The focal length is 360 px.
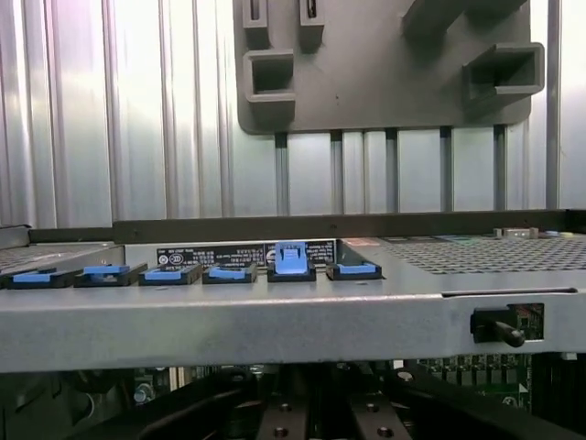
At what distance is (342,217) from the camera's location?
0.245 metres

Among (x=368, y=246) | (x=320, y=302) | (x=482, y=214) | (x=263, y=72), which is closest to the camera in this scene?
(x=320, y=302)

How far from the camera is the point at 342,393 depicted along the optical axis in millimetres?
92

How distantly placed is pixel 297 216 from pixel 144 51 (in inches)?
6.14

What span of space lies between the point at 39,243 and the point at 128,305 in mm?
208

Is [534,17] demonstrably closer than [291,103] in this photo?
No

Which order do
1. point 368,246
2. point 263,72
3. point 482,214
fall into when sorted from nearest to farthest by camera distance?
1. point 368,246
2. point 263,72
3. point 482,214

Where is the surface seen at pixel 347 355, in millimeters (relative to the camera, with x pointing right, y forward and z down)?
(14, 91, 33)

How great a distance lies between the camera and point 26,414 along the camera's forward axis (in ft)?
0.510

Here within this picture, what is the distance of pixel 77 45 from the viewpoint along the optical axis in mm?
246

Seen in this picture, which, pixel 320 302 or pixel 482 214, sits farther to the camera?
pixel 482 214

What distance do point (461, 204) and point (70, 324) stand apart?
0.249m

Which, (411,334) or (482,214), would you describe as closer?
(411,334)

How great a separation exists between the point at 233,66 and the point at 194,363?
8.47 inches

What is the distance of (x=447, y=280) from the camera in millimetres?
107

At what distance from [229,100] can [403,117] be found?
0.122 meters

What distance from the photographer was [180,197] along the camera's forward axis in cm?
25.3

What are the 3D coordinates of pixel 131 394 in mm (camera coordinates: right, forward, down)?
(-107, 238, 113)

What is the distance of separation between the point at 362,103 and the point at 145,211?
16.9 centimetres

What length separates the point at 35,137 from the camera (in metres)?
0.248

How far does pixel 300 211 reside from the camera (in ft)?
0.840

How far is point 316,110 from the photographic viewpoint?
0.249 m

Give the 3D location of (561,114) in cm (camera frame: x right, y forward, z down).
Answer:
(19.6, 26.0, -8.0)
